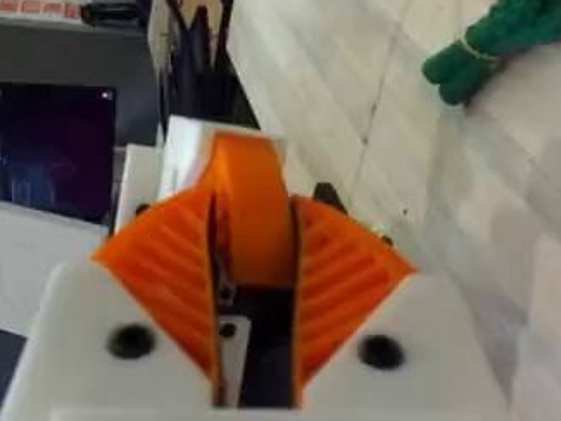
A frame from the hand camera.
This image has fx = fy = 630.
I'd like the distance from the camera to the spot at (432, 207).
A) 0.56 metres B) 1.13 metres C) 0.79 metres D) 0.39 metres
D
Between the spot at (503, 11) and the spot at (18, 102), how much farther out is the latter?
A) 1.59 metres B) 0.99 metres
A
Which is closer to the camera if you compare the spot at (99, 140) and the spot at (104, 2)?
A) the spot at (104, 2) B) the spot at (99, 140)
B
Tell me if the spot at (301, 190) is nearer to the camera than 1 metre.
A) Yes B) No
A
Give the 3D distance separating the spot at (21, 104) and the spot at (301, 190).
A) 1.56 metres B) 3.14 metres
A
